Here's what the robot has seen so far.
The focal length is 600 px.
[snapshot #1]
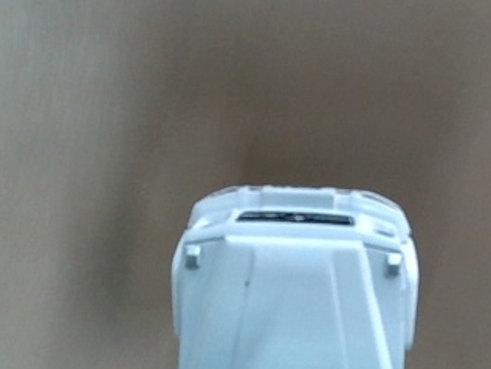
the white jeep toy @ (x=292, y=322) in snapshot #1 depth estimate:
0.112 metres
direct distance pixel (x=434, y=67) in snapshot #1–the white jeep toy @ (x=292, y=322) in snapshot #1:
0.100 metres
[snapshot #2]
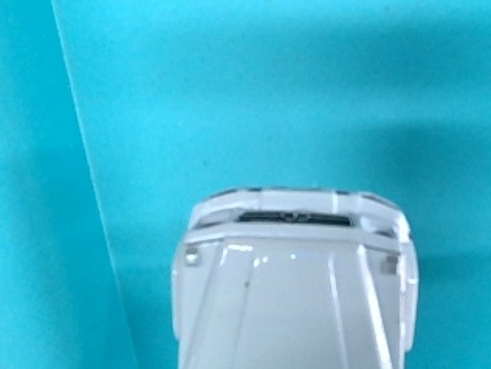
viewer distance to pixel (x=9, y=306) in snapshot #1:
0.188 metres
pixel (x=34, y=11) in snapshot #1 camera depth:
0.165 metres
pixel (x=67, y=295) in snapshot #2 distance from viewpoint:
0.279 metres
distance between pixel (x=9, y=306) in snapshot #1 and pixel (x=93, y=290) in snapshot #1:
0.024 metres
